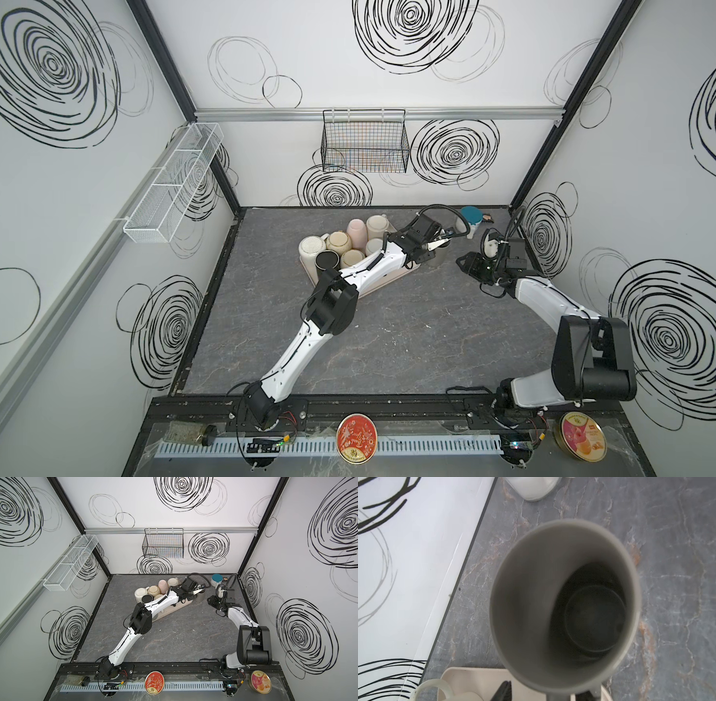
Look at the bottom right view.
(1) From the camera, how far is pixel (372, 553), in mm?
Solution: about 256 mm
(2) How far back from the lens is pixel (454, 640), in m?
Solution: about 0.293 m
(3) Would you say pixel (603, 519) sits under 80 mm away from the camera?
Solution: no
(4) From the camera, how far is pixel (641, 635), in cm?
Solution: about 15.0 cm
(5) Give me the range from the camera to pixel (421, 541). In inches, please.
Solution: about 11.6 in
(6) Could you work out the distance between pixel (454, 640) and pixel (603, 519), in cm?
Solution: about 29.5 cm
